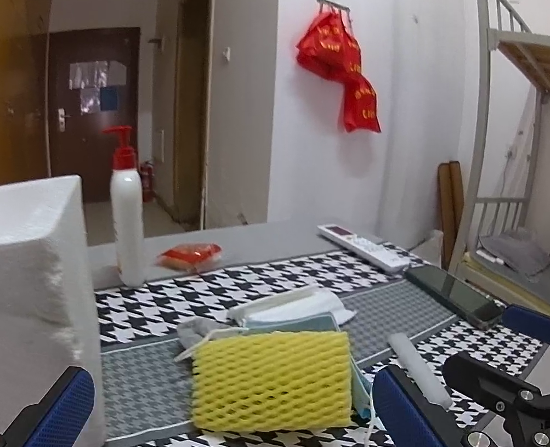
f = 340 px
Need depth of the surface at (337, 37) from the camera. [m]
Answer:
1.35 m
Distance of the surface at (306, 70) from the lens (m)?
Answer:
1.44 m
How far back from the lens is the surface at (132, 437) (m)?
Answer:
0.19 m
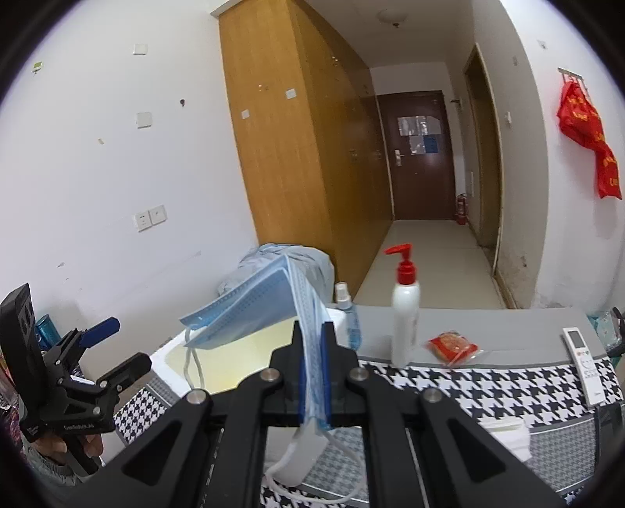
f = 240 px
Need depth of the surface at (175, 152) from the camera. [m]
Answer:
1.05 m
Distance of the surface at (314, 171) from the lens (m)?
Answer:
1.33 m
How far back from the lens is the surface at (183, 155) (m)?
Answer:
1.11 m
